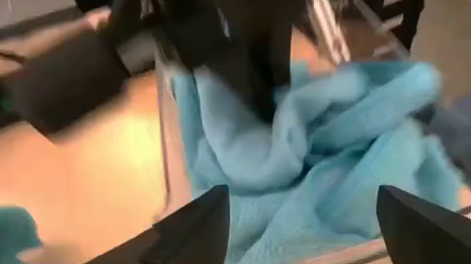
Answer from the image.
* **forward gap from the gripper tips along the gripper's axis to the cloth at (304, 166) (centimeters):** 5.5
